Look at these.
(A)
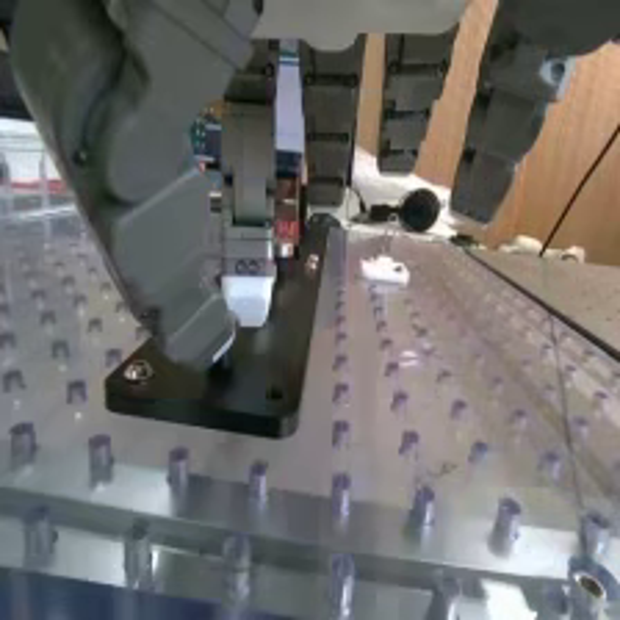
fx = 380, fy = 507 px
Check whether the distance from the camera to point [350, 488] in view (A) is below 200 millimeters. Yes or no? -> Yes.
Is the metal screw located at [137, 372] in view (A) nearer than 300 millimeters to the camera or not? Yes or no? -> Yes.
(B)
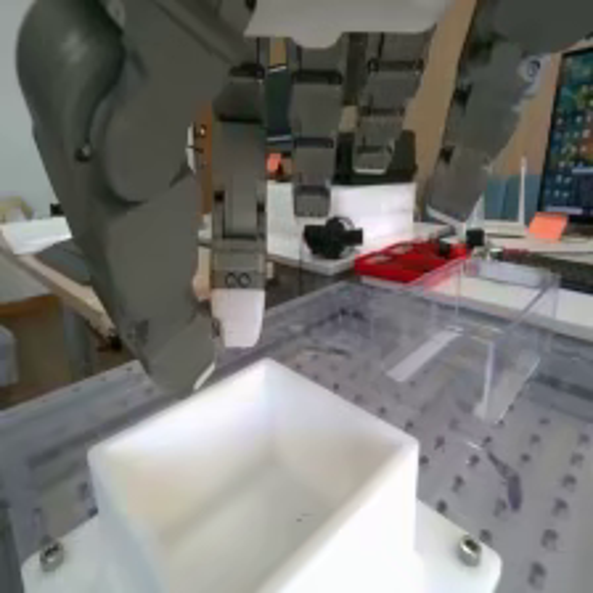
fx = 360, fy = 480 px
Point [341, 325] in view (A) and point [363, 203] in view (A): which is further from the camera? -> Farther: point [363, 203] in view (A)
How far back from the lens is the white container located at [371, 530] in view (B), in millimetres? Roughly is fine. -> It's roughly 143 millimeters from the lens.
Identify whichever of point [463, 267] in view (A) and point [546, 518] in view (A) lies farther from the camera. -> That would be point [463, 267] in view (A).
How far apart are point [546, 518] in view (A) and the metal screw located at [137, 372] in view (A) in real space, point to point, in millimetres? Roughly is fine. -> Roughly 140 millimeters in a straight line.
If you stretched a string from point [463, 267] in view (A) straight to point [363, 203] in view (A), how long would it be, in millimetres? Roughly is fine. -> Roughly 866 millimeters.
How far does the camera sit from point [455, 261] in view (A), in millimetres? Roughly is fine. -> Close to 432 millimeters.
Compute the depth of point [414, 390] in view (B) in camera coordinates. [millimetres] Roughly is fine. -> It's about 320 millimeters away.
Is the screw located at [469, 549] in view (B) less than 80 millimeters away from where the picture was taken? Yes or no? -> No.
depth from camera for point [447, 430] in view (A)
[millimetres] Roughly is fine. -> 145 millimeters from the camera.
